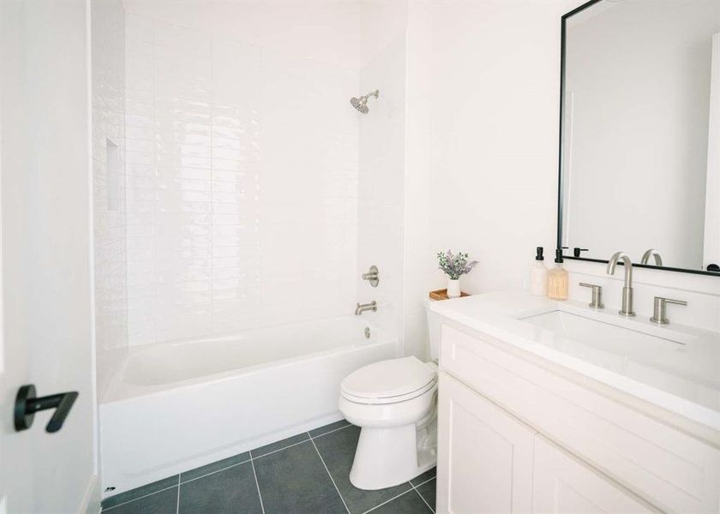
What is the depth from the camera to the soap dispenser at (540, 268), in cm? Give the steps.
Edge pixels: (539, 246), (538, 295)
Actual size across the line of sight: about 20.8 cm
Size in the image = sqrt((539 - 538)^2 + (295 - 246)^2) = 49 px
Focal length: about 320 px
Depth = focal length * actual size / size in the image = 320 * 20.8 / 49 = 135.8 cm
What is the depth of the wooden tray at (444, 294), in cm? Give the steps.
Edge pixels: (429, 298), (468, 293)
Actual size across the line of sight: about 23.0 cm
Size in the image = sqrt((468 - 429)^2 + (298 - 293)^2) = 39 px
Depth = focal length * actual size / size in the image = 320 * 23.0 / 39 = 188.7 cm
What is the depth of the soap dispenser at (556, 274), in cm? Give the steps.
Edge pixels: (558, 248), (558, 300)
Actual size across the line of sight: about 21.2 cm
Size in the image = 300 - 248 = 52 px
Depth = focal length * actual size / size in the image = 320 * 21.2 / 52 = 130.5 cm
